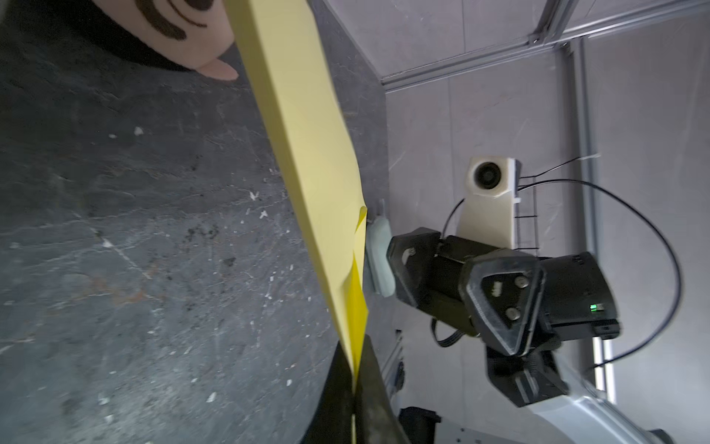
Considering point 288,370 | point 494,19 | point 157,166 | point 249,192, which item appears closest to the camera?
point 157,166

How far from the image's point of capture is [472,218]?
21.7 centimetres

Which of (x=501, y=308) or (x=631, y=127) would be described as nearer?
(x=501, y=308)

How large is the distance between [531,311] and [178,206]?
283mm

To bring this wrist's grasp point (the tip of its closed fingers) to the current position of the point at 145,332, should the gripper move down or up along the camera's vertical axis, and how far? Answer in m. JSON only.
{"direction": "down", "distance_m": 0.033}

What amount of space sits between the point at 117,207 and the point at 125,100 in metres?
0.07

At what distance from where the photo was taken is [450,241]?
0.719ft

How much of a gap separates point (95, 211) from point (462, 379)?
0.87 metres

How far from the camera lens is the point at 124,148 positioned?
174mm

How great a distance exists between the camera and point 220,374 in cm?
23.2

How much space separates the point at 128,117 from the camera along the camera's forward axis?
17.7cm

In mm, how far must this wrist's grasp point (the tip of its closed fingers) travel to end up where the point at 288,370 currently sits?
273

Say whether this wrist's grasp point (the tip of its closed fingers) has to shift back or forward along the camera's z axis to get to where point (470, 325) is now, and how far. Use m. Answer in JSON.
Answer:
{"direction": "forward", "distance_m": 0.096}

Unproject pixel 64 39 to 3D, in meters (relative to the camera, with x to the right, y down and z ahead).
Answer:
(-0.176, -0.097, 0.150)

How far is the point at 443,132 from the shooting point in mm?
732

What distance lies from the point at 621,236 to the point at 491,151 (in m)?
0.34

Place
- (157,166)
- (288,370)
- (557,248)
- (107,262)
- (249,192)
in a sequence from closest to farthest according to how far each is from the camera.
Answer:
(107,262) < (157,166) < (249,192) < (288,370) < (557,248)

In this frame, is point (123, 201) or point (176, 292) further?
point (176, 292)

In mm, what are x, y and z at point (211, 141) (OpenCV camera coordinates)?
(-134, -61, 234)

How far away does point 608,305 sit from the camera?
20.8 cm

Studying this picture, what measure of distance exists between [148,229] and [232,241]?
0.07m

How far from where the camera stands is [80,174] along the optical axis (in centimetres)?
15.4

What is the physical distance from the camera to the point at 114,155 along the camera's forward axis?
169 millimetres

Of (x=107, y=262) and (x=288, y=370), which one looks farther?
(x=288, y=370)

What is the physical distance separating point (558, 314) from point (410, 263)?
0.15 meters

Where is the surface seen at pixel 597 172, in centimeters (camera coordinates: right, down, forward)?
(56.3, -8.2, 57.3)

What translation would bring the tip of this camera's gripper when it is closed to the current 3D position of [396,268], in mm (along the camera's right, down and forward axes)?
(31, -12, 83)
